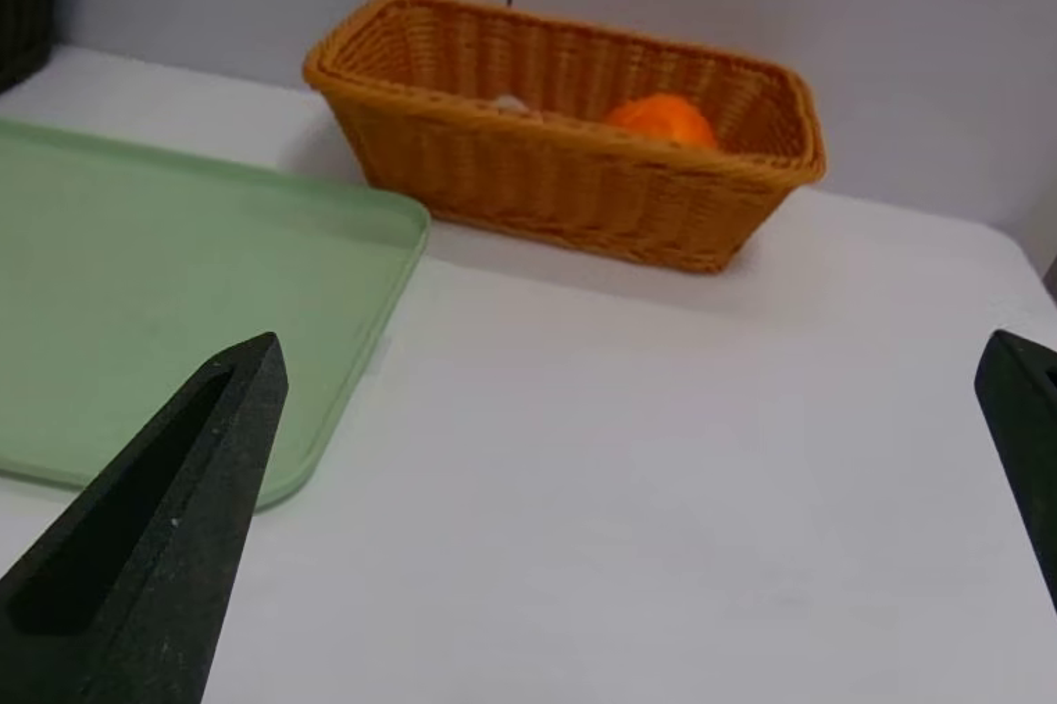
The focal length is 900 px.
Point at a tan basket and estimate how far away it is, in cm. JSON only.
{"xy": [546, 177], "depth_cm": 50.2}
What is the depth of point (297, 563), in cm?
33.2
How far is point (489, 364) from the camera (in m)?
0.45
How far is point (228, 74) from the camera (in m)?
0.67
